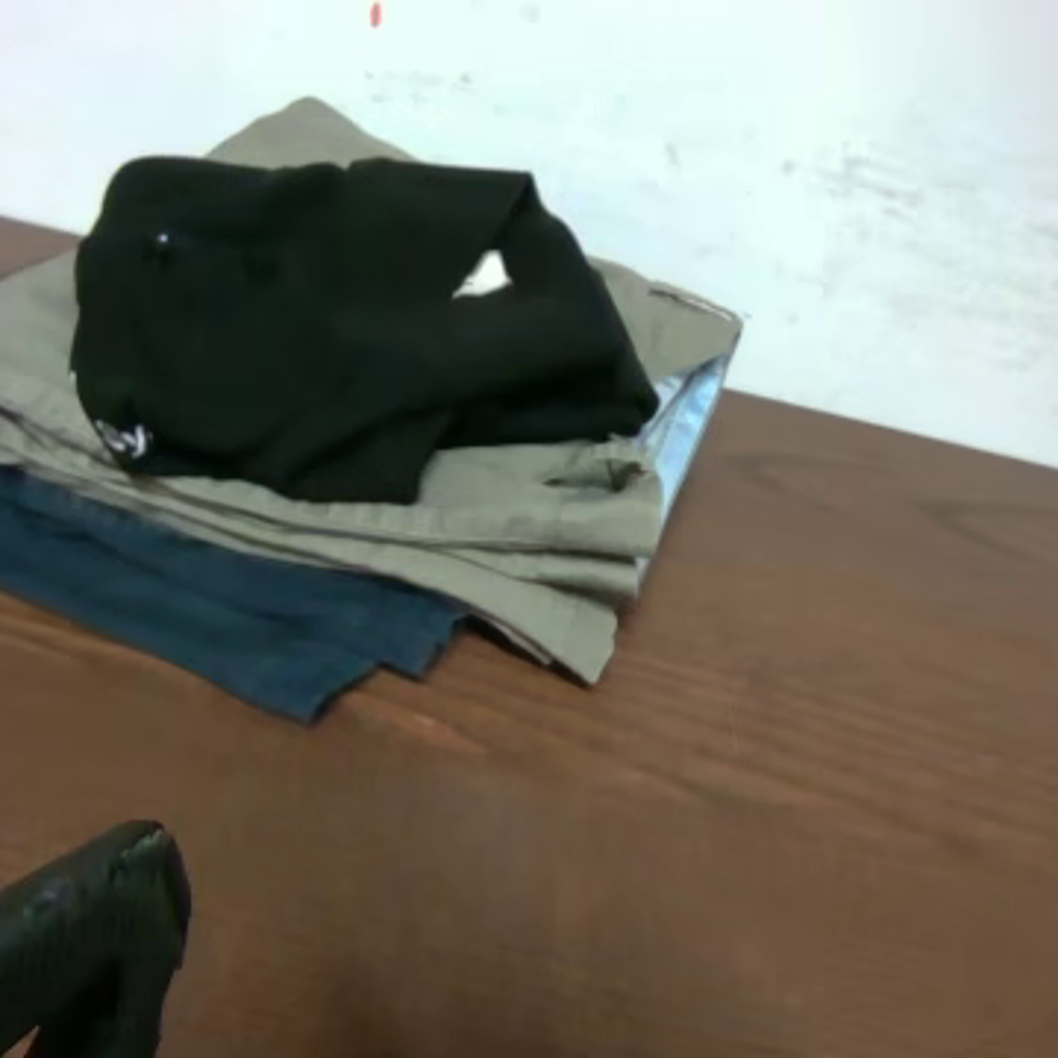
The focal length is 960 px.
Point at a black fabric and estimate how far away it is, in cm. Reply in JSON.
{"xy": [286, 357], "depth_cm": 33.4}
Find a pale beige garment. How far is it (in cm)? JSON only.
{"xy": [527, 530], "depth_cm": 33.5}
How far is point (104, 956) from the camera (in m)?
0.081
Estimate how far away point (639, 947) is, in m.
0.271
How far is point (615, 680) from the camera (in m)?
0.362
